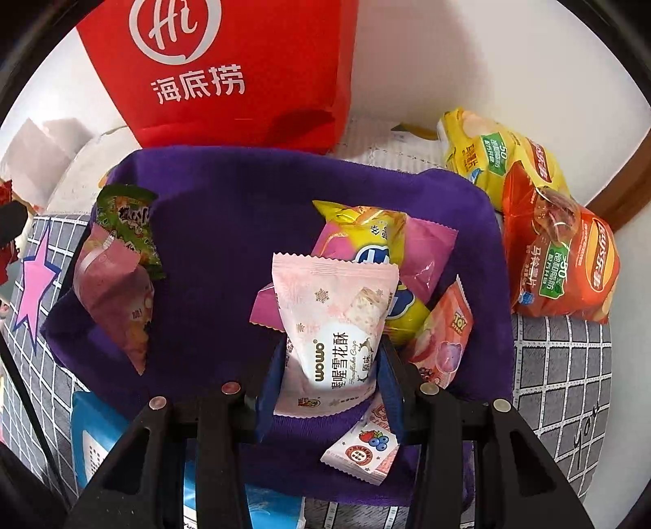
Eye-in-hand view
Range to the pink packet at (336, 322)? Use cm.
10 cm
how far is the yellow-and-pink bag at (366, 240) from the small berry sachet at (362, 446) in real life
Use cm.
11 cm
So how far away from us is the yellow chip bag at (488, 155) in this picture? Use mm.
160 mm
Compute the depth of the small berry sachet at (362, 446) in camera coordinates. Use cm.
11 cm
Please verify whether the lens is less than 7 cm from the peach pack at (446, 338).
No
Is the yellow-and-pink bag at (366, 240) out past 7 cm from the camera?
Yes
